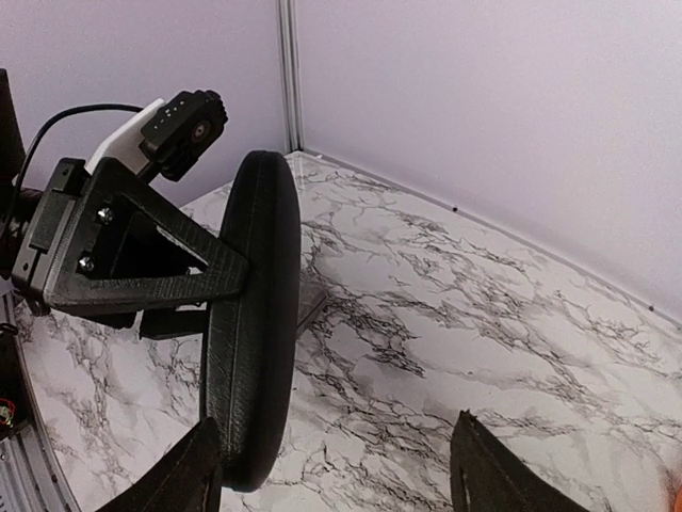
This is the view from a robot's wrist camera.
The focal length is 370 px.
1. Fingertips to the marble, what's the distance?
39.0 cm.
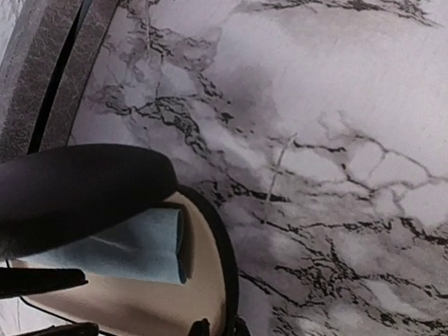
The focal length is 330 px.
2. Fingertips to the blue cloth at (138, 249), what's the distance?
4.1 cm.
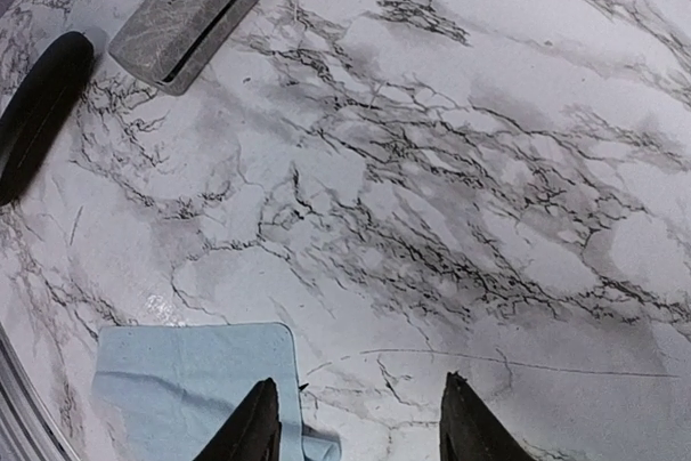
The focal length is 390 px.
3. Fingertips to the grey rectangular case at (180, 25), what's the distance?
23.1 cm.
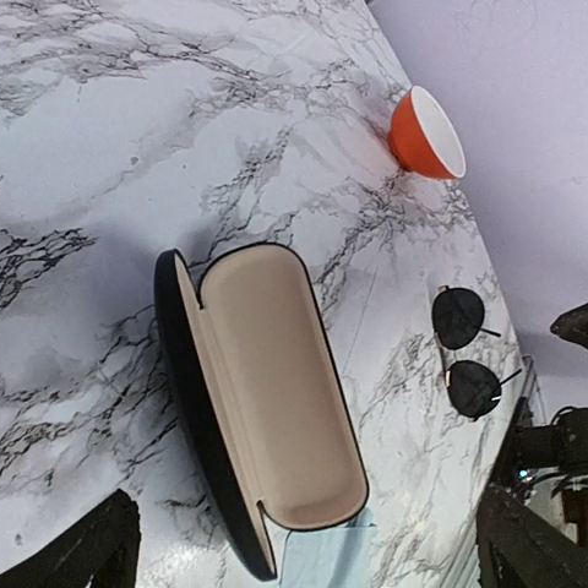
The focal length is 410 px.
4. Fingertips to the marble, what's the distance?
21.1 cm.
